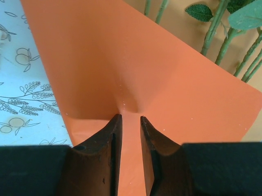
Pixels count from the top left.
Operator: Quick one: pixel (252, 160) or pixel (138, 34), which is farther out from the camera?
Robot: pixel (138, 34)
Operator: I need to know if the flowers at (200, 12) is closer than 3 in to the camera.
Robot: no
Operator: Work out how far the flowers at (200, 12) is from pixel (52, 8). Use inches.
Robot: ~5 in
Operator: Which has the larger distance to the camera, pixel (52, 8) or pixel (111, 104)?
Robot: pixel (111, 104)
